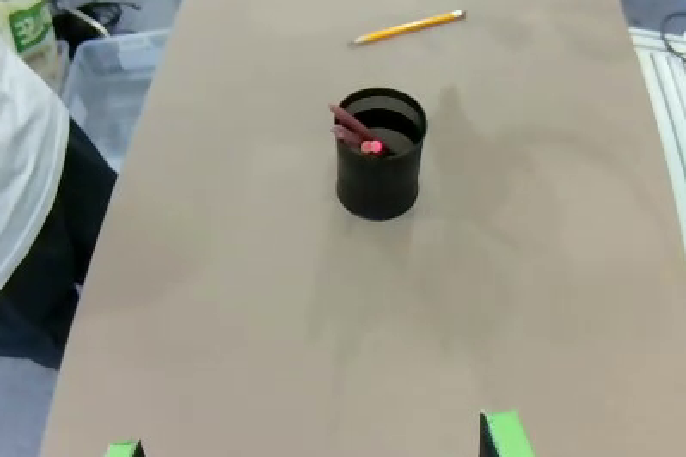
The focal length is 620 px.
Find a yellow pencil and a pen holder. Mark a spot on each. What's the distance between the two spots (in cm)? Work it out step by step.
Yellow pencil: pixel (449, 16), depth ≈ 72.1 cm
Pen holder: pixel (377, 184), depth ≈ 55.0 cm
Difference across the image ≈ 26.8 cm
Depth difference = 72.1 - 55.0 = 17.1 cm
Total distance = sqrt(difference across the image^2 + depth difference^2) = sqrt(26.8^2 + 17.1^2) = 31.8 cm
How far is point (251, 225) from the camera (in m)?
0.61
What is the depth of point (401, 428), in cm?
50.6
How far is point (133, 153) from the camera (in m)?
0.66
